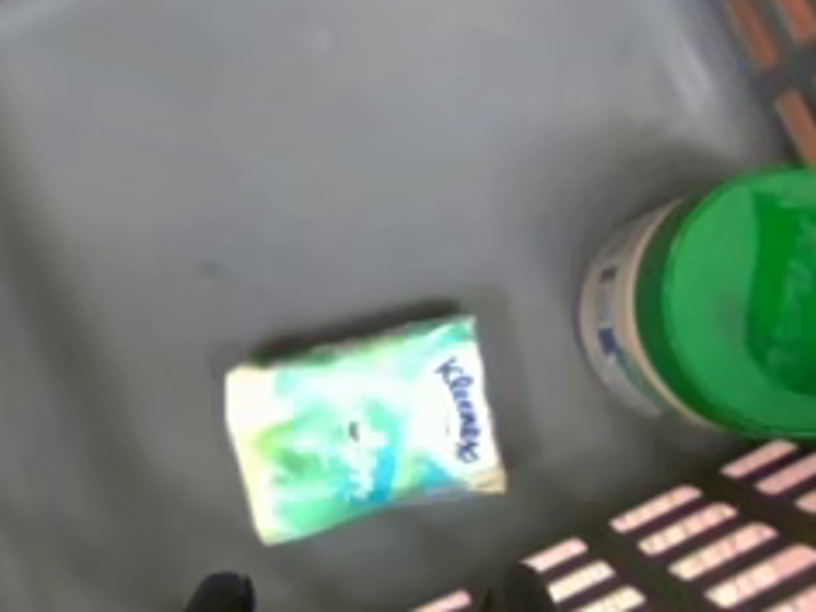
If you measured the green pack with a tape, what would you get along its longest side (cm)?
7.4 centimeters.
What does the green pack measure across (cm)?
4.8 centimeters.
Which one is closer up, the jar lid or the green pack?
The jar lid.
